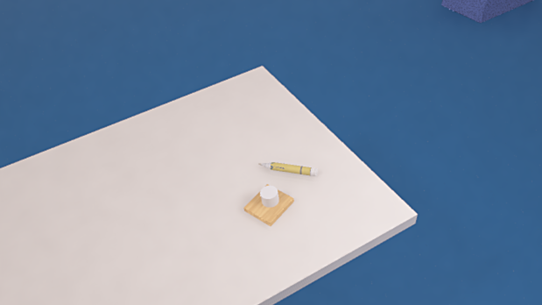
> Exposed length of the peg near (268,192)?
0.024 m
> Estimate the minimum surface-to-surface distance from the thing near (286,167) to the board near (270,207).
0.040 m
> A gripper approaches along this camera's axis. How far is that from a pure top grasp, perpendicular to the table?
47 degrees
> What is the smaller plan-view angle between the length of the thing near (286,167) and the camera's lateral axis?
18 degrees
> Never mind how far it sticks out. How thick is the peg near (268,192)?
0.031 m
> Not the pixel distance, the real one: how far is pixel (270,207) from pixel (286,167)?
0.096 m
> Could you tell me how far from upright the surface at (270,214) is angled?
89 degrees
